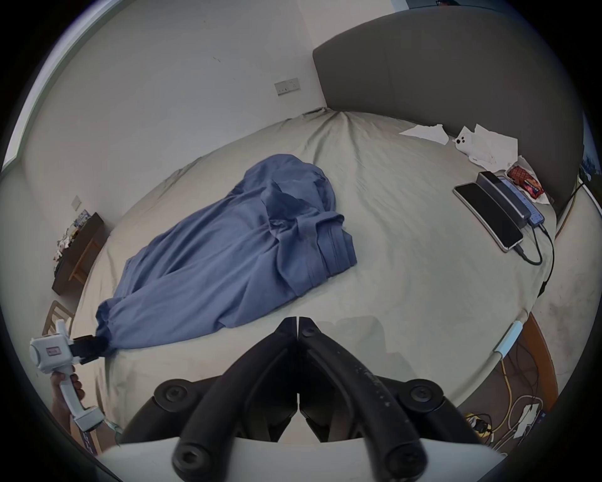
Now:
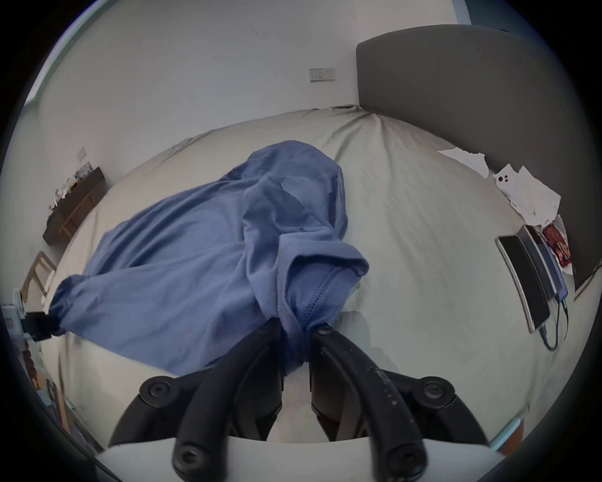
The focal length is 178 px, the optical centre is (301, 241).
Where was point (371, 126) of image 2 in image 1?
[340, 126]
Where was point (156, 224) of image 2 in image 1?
[183, 241]
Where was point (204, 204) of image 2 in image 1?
[220, 217]
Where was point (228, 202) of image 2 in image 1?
[242, 208]
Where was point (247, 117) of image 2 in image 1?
[228, 140]
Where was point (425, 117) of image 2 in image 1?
[386, 105]
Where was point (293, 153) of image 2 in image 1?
[278, 164]
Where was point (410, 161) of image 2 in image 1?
[374, 148]
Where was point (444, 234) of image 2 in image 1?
[404, 196]
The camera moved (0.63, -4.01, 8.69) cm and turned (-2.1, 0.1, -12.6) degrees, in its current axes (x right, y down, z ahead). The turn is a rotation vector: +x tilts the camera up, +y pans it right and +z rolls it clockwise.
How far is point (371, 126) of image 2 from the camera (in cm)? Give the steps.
Match in image 1: (340, 126)
Lens distortion: too large to triangulate
Depth by eye ≈ 53.6 cm
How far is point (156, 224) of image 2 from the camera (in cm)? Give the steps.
Match in image 1: (183, 241)
Lens distortion: too large to triangulate
Depth by eye ≈ 25.3 cm
